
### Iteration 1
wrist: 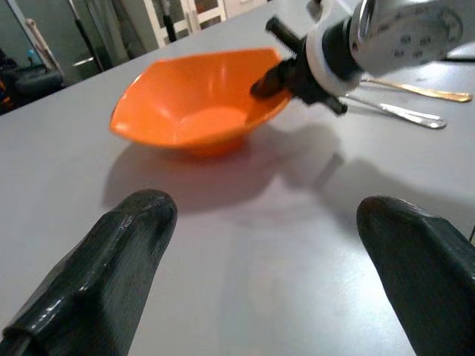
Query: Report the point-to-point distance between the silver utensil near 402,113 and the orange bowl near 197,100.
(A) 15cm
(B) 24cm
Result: (B) 24cm
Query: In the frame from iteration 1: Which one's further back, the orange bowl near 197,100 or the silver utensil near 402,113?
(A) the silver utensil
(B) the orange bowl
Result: (B) the orange bowl
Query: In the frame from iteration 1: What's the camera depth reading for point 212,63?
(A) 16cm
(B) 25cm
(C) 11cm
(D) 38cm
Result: (D) 38cm

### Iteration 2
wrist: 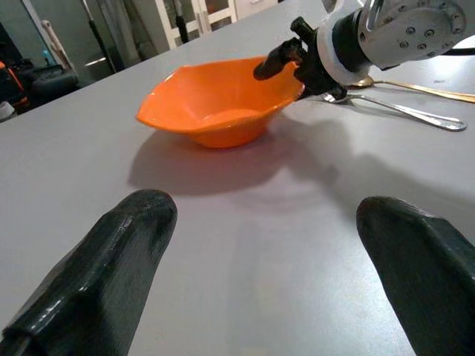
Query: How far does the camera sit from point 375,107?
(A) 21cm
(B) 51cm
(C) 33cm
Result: (C) 33cm
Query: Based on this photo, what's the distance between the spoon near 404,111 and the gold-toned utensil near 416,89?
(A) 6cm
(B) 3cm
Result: (A) 6cm
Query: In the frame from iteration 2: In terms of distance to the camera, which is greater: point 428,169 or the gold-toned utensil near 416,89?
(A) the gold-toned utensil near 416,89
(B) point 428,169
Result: (A) the gold-toned utensil near 416,89
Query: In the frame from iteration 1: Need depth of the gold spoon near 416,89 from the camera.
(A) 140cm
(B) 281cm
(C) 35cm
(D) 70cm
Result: (C) 35cm
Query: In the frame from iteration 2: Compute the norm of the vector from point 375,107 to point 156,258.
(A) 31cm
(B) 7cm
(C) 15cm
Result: (A) 31cm
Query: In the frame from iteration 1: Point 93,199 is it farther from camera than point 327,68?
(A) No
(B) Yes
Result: (B) Yes
